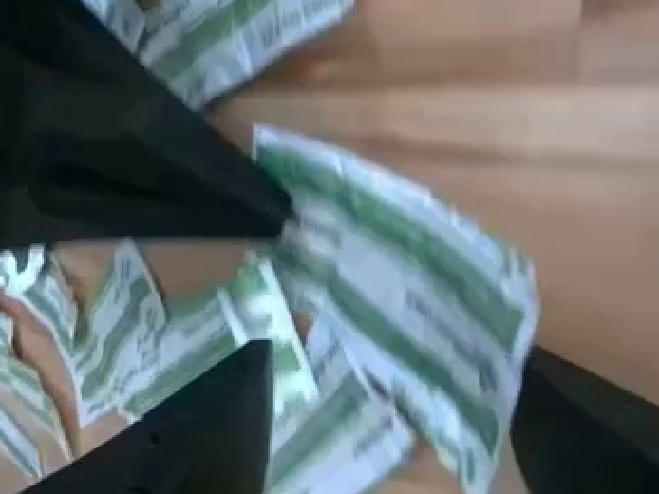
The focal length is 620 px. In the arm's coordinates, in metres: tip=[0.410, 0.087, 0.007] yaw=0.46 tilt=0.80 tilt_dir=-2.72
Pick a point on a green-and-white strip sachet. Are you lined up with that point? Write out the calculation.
Green-and-white strip sachet: pixel (422, 285)
Going straight down, the gripper lands at: (437, 340)
Gap right in the image ≈ -0.005 m
Gap up in the image ≈ 0.009 m
Image right, in the arm's axes = (cos(yaw), sin(yaw)) = (cos(0.46), sin(0.46)) = (0.896, 0.444)
Image up, in the arm's axes = (-sin(yaw), cos(yaw)) = (-0.444, 0.896)
Move = gap right · image right + gap up · image up = -0.005 · (0.896, 0.444) + 0.009 · (-0.444, 0.896) = (-0.008, 0.006) m
Goal = tip + move = (0.410, 0.087) + (-0.008, 0.006) = (0.402, 0.093) m
Distance to move = √((-0.008)² + 0.006²) = 0.010 m
Lined up (within 0.02 m)? 0.010 < 0.02, so yes
